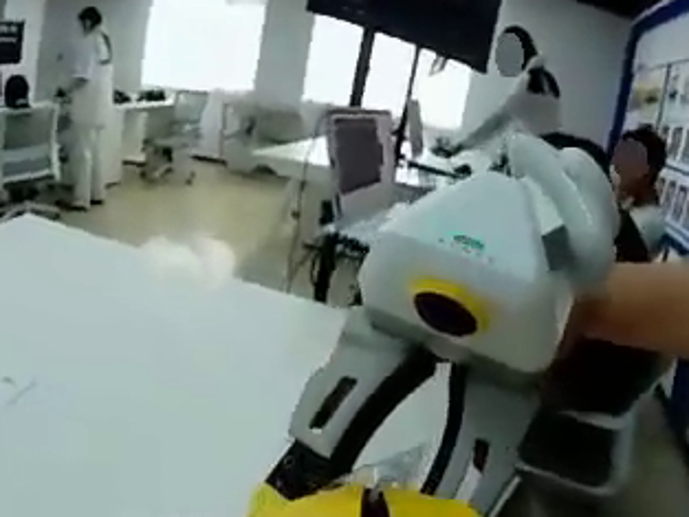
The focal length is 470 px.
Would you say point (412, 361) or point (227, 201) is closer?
point (412, 361)

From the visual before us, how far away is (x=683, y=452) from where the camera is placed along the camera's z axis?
64.28 inches

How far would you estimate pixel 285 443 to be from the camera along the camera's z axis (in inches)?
20.43

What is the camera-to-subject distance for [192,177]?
4.662m

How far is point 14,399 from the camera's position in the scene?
474 millimetres

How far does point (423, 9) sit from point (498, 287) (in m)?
0.899

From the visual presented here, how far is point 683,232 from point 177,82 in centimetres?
536.6

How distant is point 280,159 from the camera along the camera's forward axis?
2.298m

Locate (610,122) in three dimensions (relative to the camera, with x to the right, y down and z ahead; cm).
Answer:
(265.1, -139.8, 400.1)

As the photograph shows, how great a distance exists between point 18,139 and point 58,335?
8.969ft

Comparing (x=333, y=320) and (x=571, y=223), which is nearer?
(x=571, y=223)

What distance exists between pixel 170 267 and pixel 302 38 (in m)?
4.547

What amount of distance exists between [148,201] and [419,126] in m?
2.709

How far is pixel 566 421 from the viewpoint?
91.9cm

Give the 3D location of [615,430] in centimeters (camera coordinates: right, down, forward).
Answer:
(59.4, 37.9, 85.5)

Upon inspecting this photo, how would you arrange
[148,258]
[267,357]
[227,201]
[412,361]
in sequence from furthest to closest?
1. [227,201]
2. [148,258]
3. [267,357]
4. [412,361]

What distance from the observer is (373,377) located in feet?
0.613

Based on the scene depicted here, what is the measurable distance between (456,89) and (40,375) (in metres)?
4.601

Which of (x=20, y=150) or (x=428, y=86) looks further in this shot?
(x=428, y=86)

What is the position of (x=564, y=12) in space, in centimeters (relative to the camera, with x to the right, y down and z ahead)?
(217.9, -252.5, 386.8)

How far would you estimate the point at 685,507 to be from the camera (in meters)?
1.306

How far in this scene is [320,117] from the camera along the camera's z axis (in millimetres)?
4798

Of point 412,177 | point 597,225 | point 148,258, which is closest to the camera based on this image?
point 597,225
